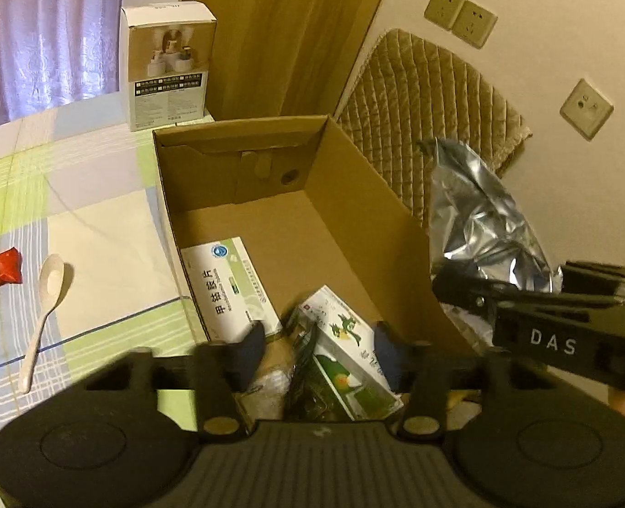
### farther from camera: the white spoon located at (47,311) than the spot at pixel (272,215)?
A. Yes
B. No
B

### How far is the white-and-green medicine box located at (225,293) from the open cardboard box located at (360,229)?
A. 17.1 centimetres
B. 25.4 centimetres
A

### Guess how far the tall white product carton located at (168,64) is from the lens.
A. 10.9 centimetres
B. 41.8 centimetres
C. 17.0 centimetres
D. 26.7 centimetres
B

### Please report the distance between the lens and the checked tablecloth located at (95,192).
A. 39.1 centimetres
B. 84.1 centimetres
A

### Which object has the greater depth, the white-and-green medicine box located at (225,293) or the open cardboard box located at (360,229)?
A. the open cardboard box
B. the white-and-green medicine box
A

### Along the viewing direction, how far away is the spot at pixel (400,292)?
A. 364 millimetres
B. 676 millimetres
A

